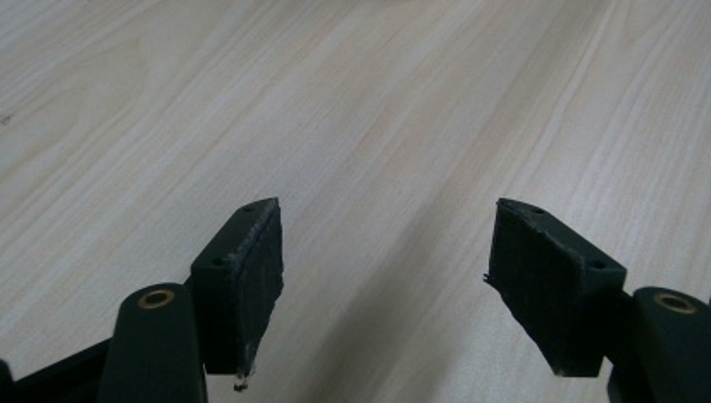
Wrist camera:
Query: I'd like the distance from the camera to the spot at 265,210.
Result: 3.6 inches.
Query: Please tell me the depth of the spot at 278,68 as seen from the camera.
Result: Around 6.4 inches.
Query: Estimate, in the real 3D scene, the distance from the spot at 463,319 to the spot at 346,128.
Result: I get 3.4 inches.
